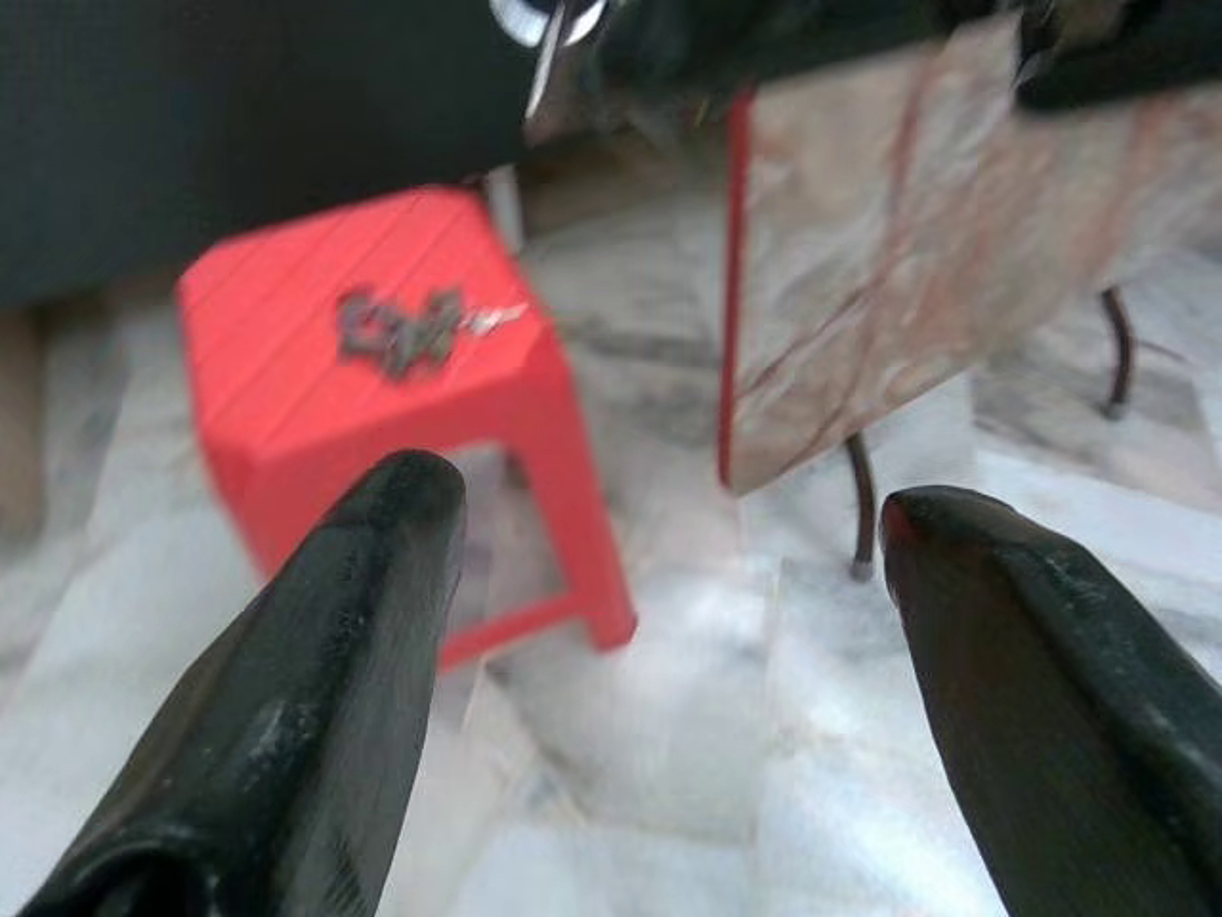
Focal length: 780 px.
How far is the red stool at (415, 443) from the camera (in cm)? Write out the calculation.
Physical size: about 25.9 cm
Opposite edges: (223, 495), (577, 401)
Apparent size = sqrt((577 - 223)^2 + (495 - 401)^2) = 366 px
Depth = focal length * physical size / apparent size = 780 * 25.9 / 366 = 55.2 cm
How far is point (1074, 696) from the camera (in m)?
0.06
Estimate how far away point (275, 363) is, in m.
0.61
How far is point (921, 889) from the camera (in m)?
0.74
